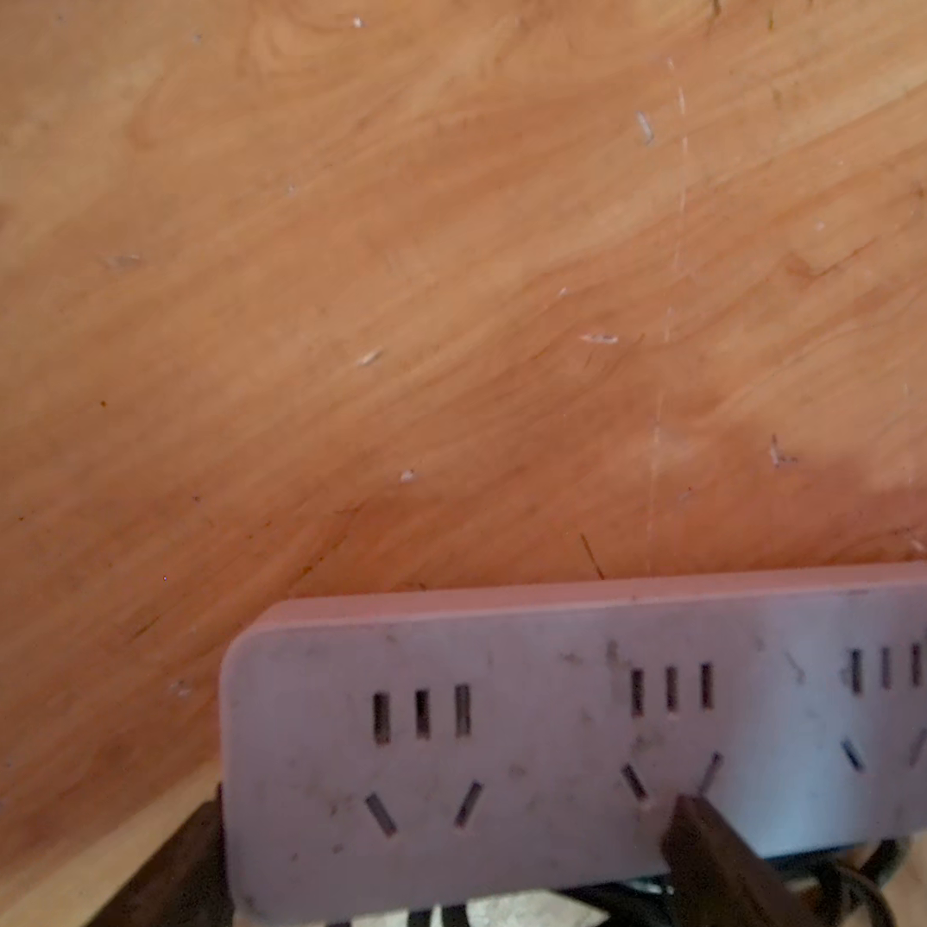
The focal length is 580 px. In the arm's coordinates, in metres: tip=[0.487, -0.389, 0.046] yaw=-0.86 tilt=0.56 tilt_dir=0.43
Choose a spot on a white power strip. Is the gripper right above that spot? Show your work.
White power strip: pixel (465, 742)
Where the gripper would land: (449, 829)
Offset right in the picture ≈ 0.001 m
Offset up in the picture ≈ 0.016 m
Picture right, in the arm's axes = (cos(yaw), sin(yaw)) = (cos(-0.86), sin(-0.86)) = (0.652, -0.758)
Picture up, in the arm's axes = (-sin(yaw), cos(yaw)) = (0.758, 0.652)
Move = offset right × picture right + offset up × picture up = 0.001 × (0.652, -0.758) + 0.016 × (0.758, 0.652) = (0.013, 0.010) m
Target = tip + move = (0.487, -0.389) + (0.013, 0.010) = (0.500, -0.379) m
Distance to move = √(0.013² + 0.010²) = 0.016 m
Lined up (within 0.02 m)? 0.016 < 0.02, so yes
